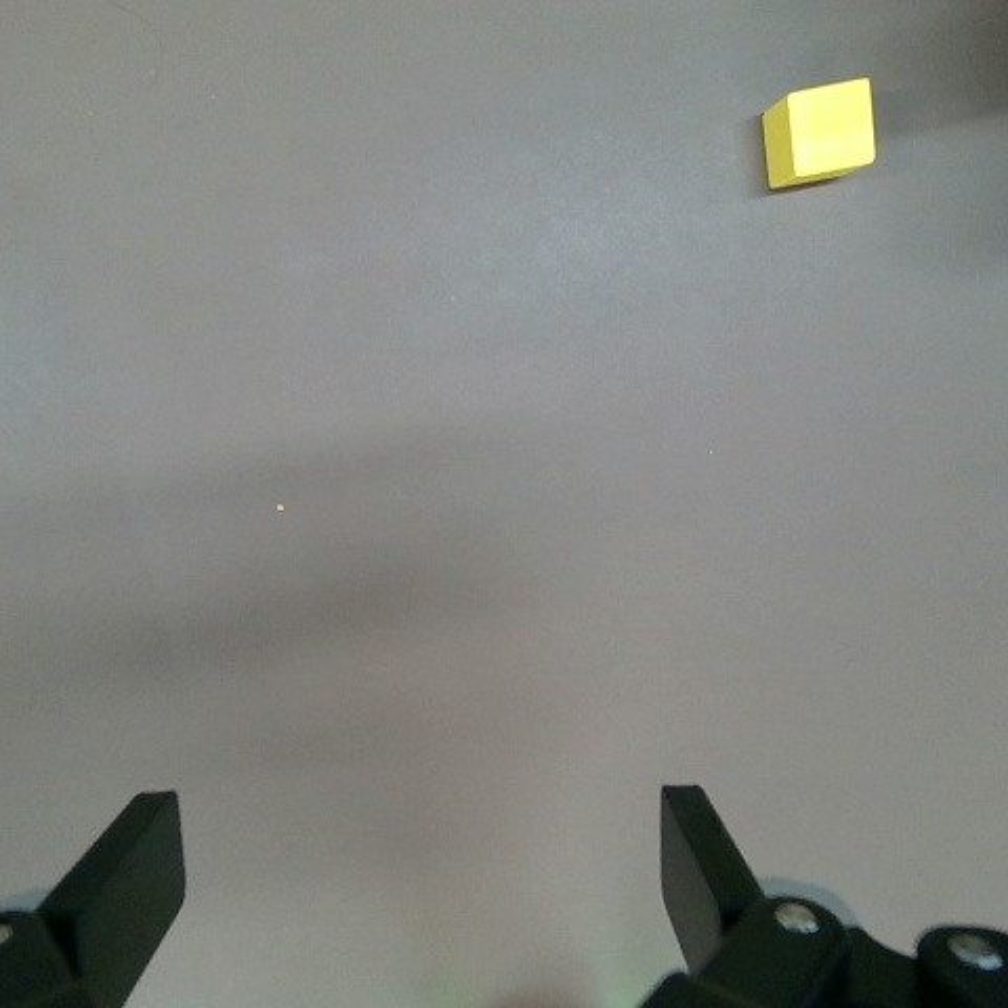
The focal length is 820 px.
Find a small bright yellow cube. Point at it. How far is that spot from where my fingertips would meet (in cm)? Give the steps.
Where the fingertips would meet: pixel (422, 803), depth ≈ 16.4 cm
Small bright yellow cube: pixel (817, 131), depth ≈ 49.1 cm
Forward = object depth - fingertip depth = 49.1 - 16.4 = 32.7 cm
Right of the fingertips ≈ 21.9 cm
Down from the fingertips ≈ -28.9 cm
Total distance = sqrt(forward^2 + right^2 + down^2) = sqrt(32.7^2 + 21.9^2 + (-28.9)^2) = 48.8 cm
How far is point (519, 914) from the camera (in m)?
0.650
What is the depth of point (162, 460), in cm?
58.3
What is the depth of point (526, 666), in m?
0.609
